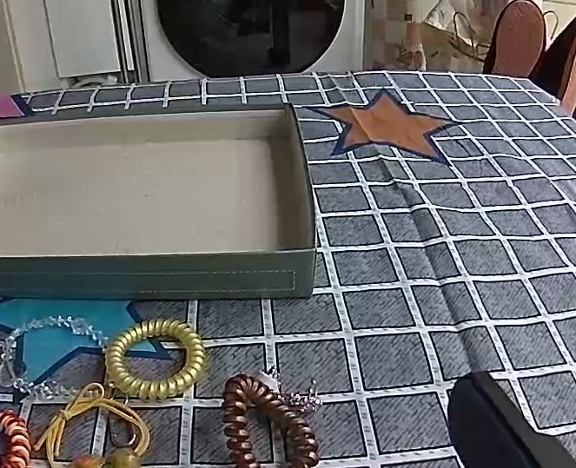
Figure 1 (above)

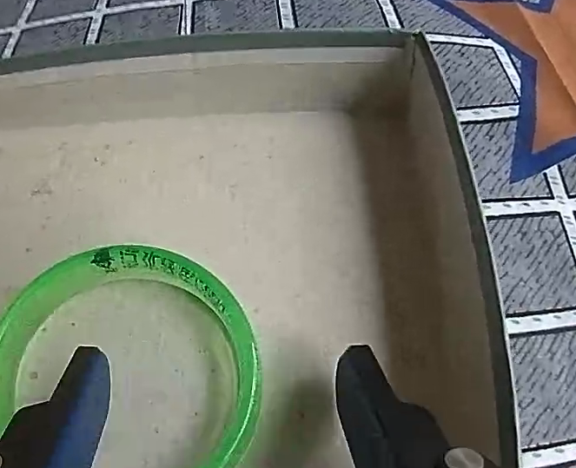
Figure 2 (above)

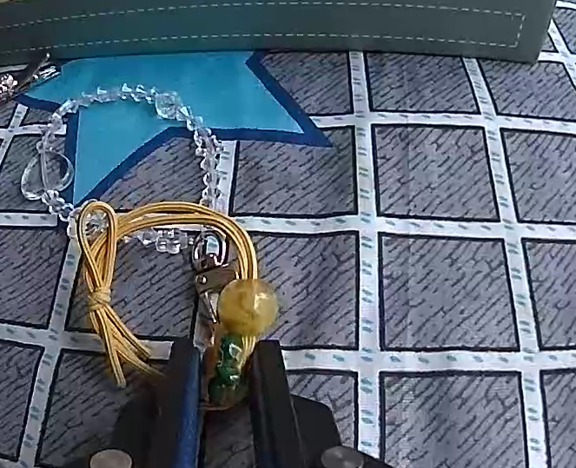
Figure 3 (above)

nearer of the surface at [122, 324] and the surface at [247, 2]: the surface at [122, 324]
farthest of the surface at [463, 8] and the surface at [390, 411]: the surface at [463, 8]
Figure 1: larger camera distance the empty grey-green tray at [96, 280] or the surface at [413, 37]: the surface at [413, 37]
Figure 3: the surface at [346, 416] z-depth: 4.8 inches
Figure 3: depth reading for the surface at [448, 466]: 4.5 inches
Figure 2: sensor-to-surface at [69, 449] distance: 3.3 inches
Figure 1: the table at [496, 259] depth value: 13.7 inches
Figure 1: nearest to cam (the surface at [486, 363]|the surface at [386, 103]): the surface at [486, 363]
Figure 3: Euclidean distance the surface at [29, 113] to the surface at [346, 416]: 6.2 inches
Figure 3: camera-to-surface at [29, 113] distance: 7.3 inches
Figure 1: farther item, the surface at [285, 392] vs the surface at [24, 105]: the surface at [24, 105]
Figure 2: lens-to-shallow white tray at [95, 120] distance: 7.1 inches
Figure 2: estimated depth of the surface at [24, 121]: 7.0 inches
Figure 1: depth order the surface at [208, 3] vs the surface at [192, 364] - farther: the surface at [208, 3]
